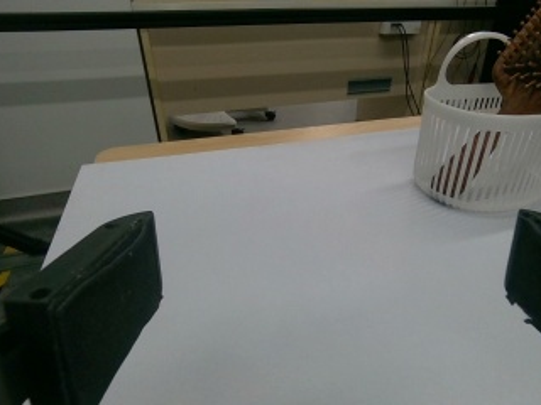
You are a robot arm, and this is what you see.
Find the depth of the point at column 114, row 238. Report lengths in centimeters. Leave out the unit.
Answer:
7.8
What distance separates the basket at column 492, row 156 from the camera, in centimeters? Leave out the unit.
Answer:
29.1
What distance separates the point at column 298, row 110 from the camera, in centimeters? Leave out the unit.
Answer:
217.7
